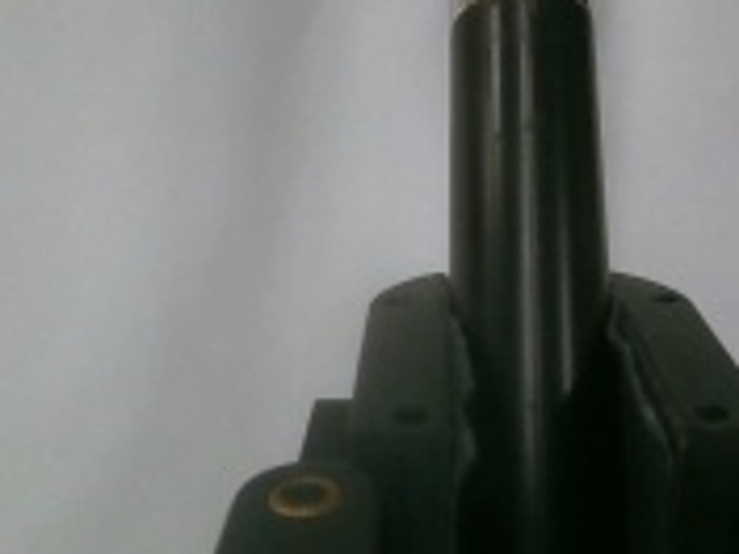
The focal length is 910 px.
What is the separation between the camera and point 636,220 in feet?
0.544

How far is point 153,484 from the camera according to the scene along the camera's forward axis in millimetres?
145

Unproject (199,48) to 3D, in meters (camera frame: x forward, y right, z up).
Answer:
(0.179, -0.032, 0.044)

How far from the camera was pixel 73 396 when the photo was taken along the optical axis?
150 mm

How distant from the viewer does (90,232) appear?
0.532ft

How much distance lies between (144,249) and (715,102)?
113mm

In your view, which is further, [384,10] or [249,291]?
[384,10]

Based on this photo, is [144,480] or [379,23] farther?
[379,23]

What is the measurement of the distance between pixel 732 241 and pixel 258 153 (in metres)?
0.089

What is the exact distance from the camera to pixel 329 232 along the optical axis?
0.536 ft

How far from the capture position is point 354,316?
157 millimetres

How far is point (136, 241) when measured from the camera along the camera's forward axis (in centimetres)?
16.2

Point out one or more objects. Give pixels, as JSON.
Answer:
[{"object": "handle", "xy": [522, 421]}]

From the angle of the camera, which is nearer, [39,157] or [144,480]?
[144,480]

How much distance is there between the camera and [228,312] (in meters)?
0.157

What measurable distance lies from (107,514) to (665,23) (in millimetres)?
141

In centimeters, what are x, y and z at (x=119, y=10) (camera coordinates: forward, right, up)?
(18.2, -4.8, 5.2)

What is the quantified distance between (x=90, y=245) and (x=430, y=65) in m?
0.072
